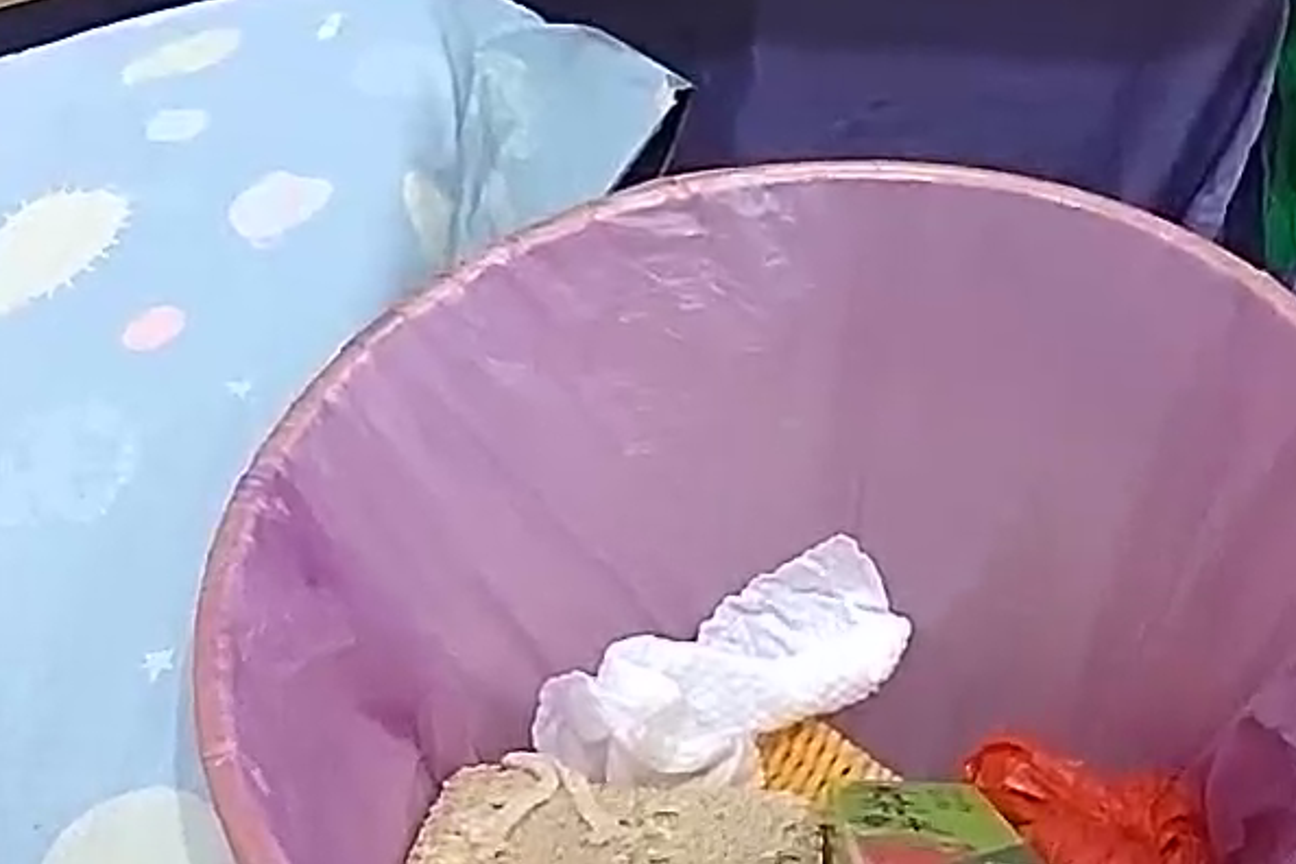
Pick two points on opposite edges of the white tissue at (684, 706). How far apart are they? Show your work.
True span: about 10.7 cm
Opposite edges: (560, 767), (892, 606)
Span in the image = sqrt((892 - 560)^2 + (767 - 606)^2) = 369 px
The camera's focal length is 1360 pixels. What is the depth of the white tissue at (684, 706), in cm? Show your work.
Distance = focal length * true span / span in the image = 1360 * 10.7 / 369 = 39.4 cm
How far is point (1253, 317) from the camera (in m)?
0.283
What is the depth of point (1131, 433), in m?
0.322
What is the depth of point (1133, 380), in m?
0.317
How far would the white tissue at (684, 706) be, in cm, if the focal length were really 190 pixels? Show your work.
Distance = focal length * true span / span in the image = 190 * 10.7 / 369 = 5.5 cm
